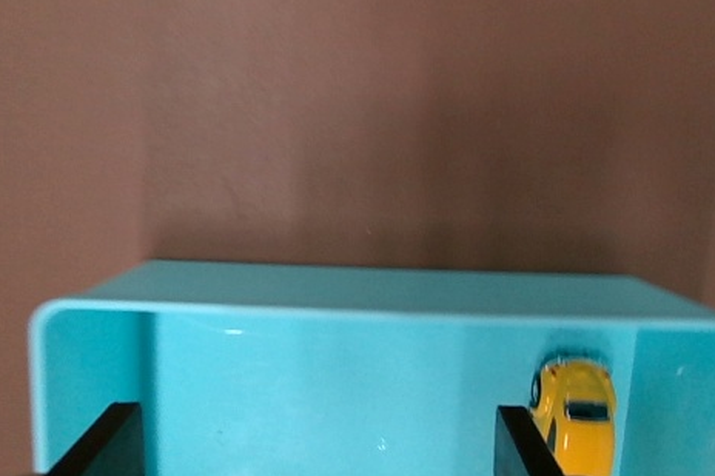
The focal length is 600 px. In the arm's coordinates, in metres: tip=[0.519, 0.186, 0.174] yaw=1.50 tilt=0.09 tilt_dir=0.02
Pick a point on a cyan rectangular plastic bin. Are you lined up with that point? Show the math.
Cyan rectangular plastic bin: at (318, 399)
Spot straight below the gripper: (331, 317)
Gap right in the picture ≈ -0.014 m
Gap up in the picture ≈ -0.086 m
Picture right, in the arm's axes = (cos(yaw), sin(yaw)) = (cos(1.50), sin(1.50)) = (0.071, 0.997)
Picture up, in the arm's axes = (-sin(yaw), cos(yaw)) = (-0.997, 0.071)
Move = gap right × picture right + gap up × picture up = -0.014 × (0.071, 0.997) + (-0.086) × (-0.997, 0.071) = (0.085, -0.020) m
Goal = tip + move = (0.519, 0.186) + (0.085, -0.020) = (0.604, 0.166) m
Length of the move = √(0.085² + (-0.020)²) = 0.087 m
Lined up (within 0.02 m)? 0.087 ≥ 0.02, so no
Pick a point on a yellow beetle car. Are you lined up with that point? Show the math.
Yellow beetle car: at (572, 399)
Spot straight below the gripper: (331, 317)
Gap right in the picture ≈ 0.121 m
Gap up in the picture ≈ -0.074 m
Picture right, in the arm's axes = (cos(yaw), sin(yaw)) = (cos(1.50), sin(1.50)) = (0.071, 0.997)
Picture up, in the arm's axes = (-sin(yaw), cos(yaw)) = (-0.997, 0.071)
Move = gap right × picture right + gap up × picture up = 0.121 × (0.071, 0.997) + (-0.074) × (-0.997, 0.071) = (0.082, 0.115) m
Goal = tip + move = (0.519, 0.186) + (0.082, 0.115) = (0.601, 0.301) m
Length of the move = √(0.082² + 0.115²) = 0.141 m
Lined up (within 0.02 m)? 0.141 ≥ 0.02, so no
